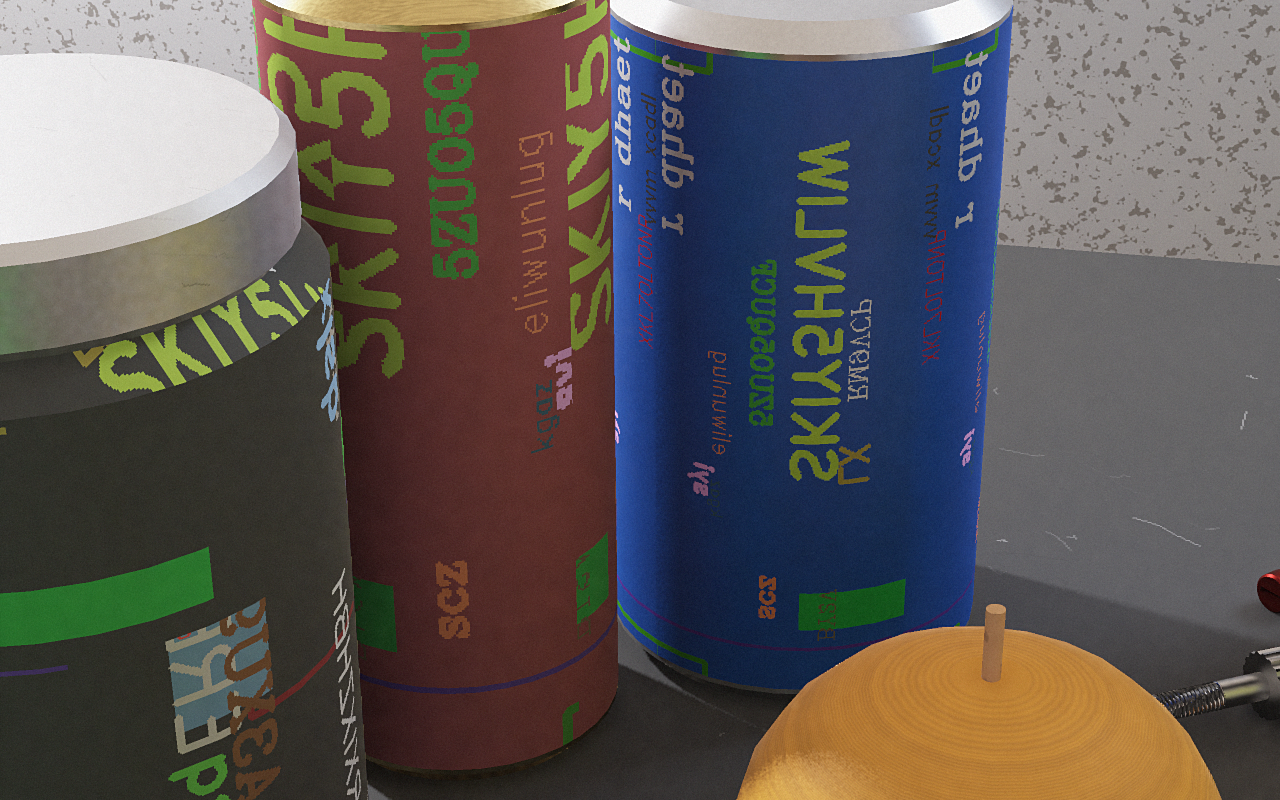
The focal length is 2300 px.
Estimate how far from the lens the bolt at (x=1233, y=690) is. -> The photo places the bolt at (x=1233, y=690) at a depth of 38.8 cm.
I'd like the distance from the camera to the can at (x=801, y=324). -> From where the picture was taken, the can at (x=801, y=324) is about 36.4 cm away.
For this image, is the camera closer to the spot at pixel (x=17, y=779) or not, when compared with the spot at pixel (x=607, y=91)? True or false? -> True.
